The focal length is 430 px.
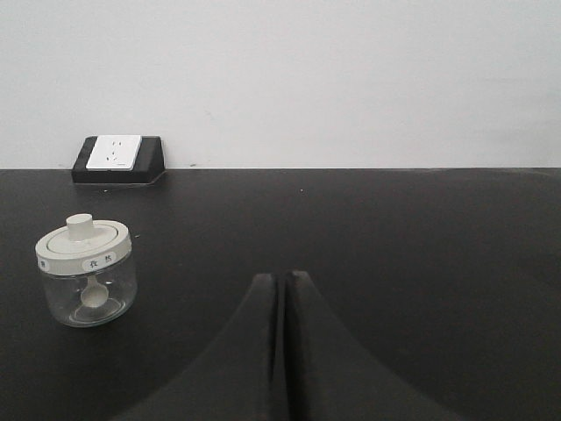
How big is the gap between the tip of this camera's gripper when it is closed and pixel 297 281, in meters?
0.010

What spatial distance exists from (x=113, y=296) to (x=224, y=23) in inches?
21.75

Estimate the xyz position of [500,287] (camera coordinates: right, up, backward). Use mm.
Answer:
(236, -99, -473)

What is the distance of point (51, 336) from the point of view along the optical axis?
40.9 cm

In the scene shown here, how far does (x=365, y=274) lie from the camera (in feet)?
1.632

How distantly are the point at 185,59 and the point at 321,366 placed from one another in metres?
0.806

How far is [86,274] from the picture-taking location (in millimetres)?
379

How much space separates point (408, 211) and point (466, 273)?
0.178 metres

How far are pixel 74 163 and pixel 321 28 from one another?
55.9 cm

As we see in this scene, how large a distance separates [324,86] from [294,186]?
200mm

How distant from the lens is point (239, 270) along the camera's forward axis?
51.0 centimetres

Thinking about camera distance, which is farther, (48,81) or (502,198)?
(48,81)

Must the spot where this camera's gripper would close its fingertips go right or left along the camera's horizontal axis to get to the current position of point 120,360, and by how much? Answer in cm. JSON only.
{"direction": "left", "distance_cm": 13.9}

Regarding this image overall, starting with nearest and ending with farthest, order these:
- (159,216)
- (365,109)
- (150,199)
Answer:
1. (159,216)
2. (150,199)
3. (365,109)

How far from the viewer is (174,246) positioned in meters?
0.569

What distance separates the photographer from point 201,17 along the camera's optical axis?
2.550 feet

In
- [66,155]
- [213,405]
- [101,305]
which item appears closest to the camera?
[213,405]

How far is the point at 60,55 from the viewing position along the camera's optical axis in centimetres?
81.6

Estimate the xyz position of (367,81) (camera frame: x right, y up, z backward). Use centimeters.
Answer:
(16.0, 21.2, -80.4)

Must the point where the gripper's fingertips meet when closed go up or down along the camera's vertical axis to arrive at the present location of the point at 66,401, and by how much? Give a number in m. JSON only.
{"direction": "down", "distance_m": 0.129}

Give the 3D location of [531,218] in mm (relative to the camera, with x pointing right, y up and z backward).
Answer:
(362, -33, -635)

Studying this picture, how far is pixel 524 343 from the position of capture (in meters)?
0.391

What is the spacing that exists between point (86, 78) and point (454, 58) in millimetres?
679

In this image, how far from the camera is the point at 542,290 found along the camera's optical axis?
0.465 meters

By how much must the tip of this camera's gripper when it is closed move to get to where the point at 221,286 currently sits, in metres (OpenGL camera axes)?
(-0.066, -0.070, -0.362)

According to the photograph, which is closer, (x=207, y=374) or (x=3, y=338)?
(x=207, y=374)

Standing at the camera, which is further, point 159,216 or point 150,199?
point 150,199
